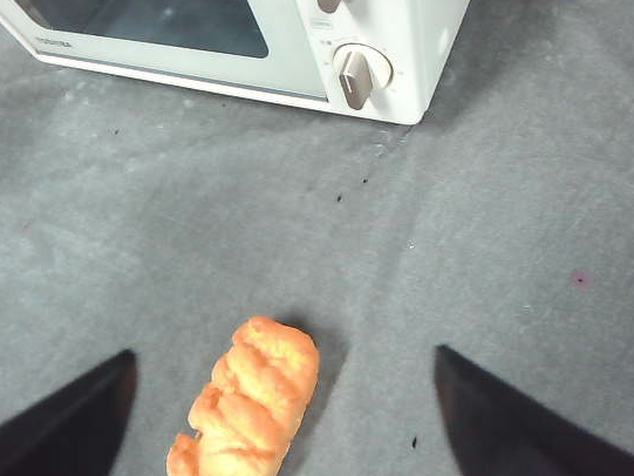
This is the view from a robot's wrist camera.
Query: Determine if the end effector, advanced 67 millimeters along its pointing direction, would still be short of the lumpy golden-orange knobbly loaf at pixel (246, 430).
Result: Yes
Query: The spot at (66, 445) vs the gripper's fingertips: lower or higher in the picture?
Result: In the picture, the spot at (66, 445) appears lower than the gripper's fingertips.
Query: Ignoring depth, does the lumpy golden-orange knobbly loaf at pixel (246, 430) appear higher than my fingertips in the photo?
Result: No.
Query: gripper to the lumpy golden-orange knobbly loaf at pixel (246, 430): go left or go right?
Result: I'd say left.
